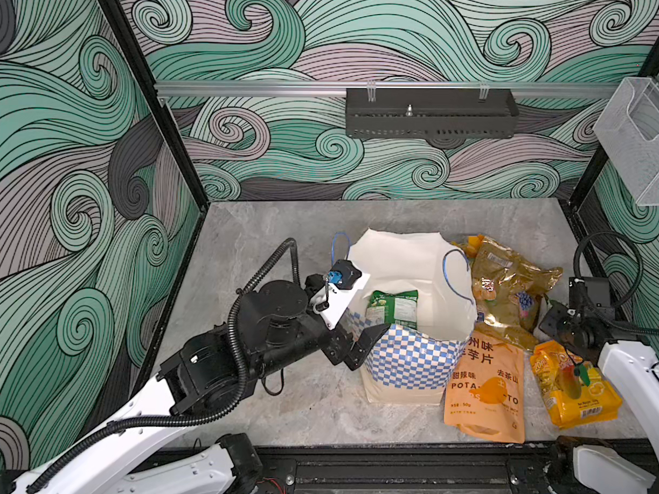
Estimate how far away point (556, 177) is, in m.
1.245
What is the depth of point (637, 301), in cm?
101.2
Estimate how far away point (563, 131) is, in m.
1.107
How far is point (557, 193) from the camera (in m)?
1.287
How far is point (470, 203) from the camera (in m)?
1.266
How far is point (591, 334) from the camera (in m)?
0.607
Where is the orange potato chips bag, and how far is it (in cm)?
(488, 368), 86.9 cm
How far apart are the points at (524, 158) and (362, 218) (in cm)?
52.1
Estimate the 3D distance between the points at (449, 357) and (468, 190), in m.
0.692
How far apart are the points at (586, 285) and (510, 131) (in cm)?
43.7
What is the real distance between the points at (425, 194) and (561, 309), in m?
0.597
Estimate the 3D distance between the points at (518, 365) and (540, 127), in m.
0.643
